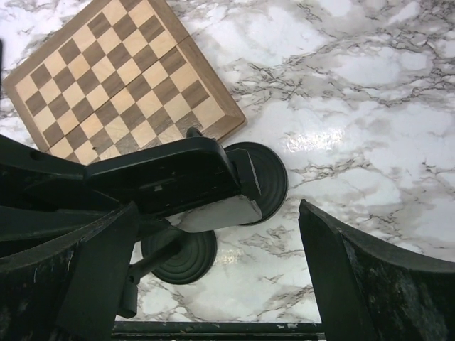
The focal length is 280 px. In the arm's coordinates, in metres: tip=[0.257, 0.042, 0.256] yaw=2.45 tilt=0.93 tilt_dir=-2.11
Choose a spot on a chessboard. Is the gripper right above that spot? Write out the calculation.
Chessboard: pixel (119, 83)
Going straight down, the gripper lands at: (230, 204)
Gap right in the picture ≈ -0.199 m
Gap up in the picture ≈ 0.161 m
Picture right, in the arm's axes = (cos(yaw), sin(yaw)) = (cos(2.45), sin(2.45)) = (-0.770, 0.638)
Picture up, in the arm's axes = (-sin(yaw), cos(yaw)) = (-0.638, -0.770)
Move = gap right * picture right + gap up * picture up = -0.199 * (-0.770, 0.638) + 0.161 * (-0.638, -0.770) = (0.051, -0.251) m
Target = tip + move = (0.257, 0.042) + (0.051, -0.251) = (0.308, -0.209) m
Distance to move = sqrt(0.051^2 + (-0.251)^2) = 0.256 m
Lined up (within 0.02 m)? 0.256 >= 0.02, so no
